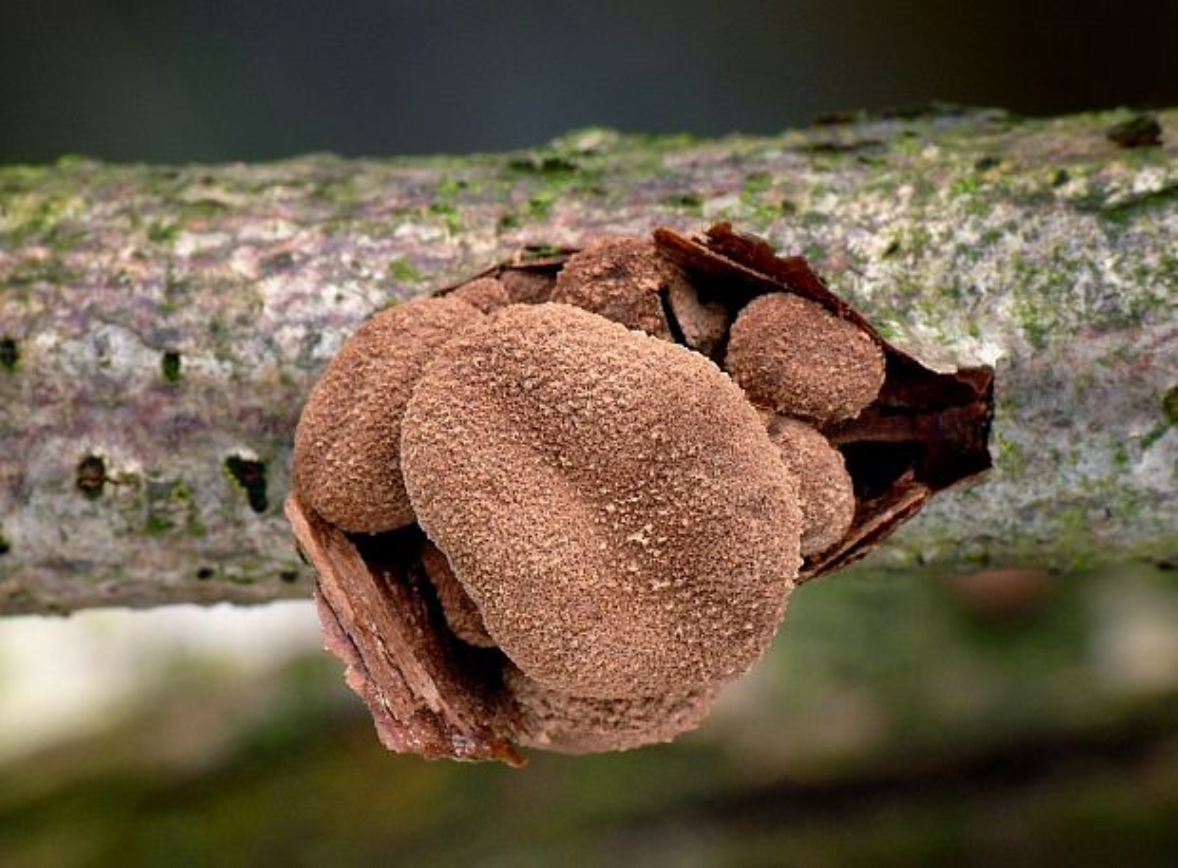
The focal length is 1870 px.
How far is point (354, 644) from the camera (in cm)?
6.5
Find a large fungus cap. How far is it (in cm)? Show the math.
Pixel: (603, 502)
Edge pixels: (451, 346), (755, 658)
Size in pixels = √((755 - 451)² + (658 - 346)²) = 436 px
Physical size ≈ 1.4 cm
Distance = focal length × physical size / size in pixels = 1870 × 1.4 / 436 = 6.0 cm
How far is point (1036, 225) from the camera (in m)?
0.072
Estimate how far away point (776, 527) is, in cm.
6.0
